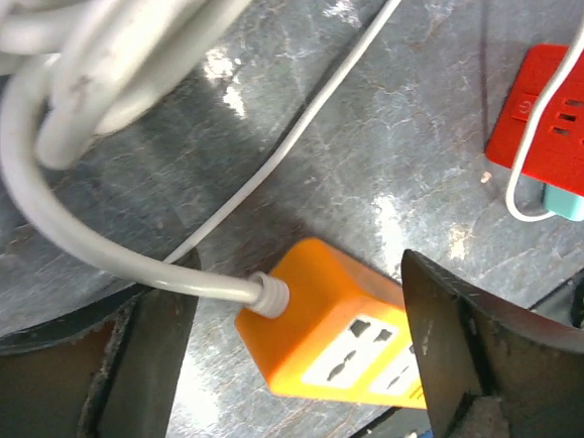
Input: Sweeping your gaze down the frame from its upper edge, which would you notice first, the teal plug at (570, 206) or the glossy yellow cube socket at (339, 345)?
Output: the teal plug
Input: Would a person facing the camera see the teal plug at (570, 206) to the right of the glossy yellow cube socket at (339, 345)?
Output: no
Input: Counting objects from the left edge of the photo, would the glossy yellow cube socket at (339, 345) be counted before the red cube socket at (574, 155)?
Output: yes
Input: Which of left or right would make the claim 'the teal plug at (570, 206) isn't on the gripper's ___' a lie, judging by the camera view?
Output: right
